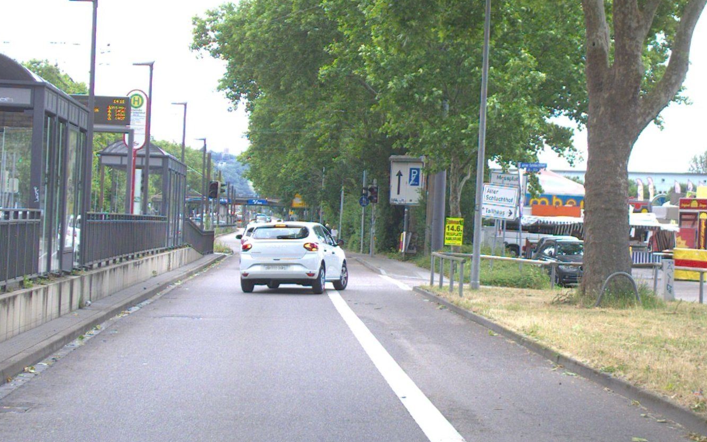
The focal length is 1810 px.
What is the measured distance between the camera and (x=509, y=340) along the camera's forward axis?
23.6 meters

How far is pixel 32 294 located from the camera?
2050 cm

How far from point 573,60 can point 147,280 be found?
25.4 metres

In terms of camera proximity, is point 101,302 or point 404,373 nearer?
point 404,373

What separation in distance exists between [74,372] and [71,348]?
8.39 feet

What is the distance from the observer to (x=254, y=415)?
14075 mm

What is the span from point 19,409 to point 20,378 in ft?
6.95

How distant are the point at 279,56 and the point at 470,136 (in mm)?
18186

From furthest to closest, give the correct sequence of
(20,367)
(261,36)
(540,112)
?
1. (261,36)
2. (540,112)
3. (20,367)

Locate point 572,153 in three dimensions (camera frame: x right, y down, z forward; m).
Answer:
(7.61, -2.32, 63.18)

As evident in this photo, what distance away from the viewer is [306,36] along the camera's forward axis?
7247 centimetres

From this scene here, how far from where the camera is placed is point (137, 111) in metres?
38.7

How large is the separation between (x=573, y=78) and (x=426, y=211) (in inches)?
718

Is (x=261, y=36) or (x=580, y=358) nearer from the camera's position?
(x=580, y=358)

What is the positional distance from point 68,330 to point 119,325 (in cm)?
324

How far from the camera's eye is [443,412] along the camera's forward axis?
14544mm

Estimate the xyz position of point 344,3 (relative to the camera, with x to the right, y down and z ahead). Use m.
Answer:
(-0.31, -7.15, 60.31)

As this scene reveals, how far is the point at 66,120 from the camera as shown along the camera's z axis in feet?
80.5

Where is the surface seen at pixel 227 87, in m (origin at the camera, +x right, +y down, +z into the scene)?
(-5.30, -5.57, 76.21)

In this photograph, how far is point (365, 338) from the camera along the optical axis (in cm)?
2325

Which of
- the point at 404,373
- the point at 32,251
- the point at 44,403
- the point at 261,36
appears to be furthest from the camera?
the point at 261,36

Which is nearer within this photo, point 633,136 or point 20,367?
point 20,367

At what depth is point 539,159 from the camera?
5731cm
